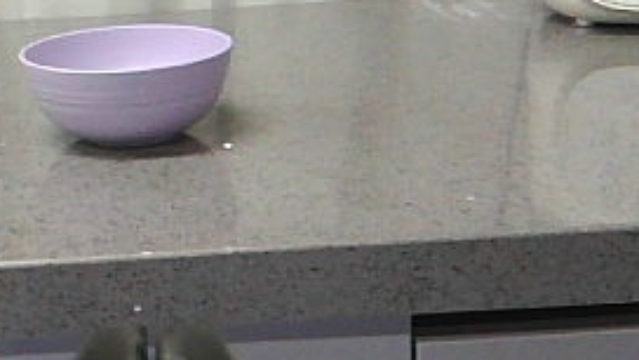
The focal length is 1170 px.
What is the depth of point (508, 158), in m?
0.66
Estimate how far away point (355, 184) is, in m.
0.63
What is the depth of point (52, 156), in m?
0.71
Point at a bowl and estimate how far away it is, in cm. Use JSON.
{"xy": [125, 88], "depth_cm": 66.9}
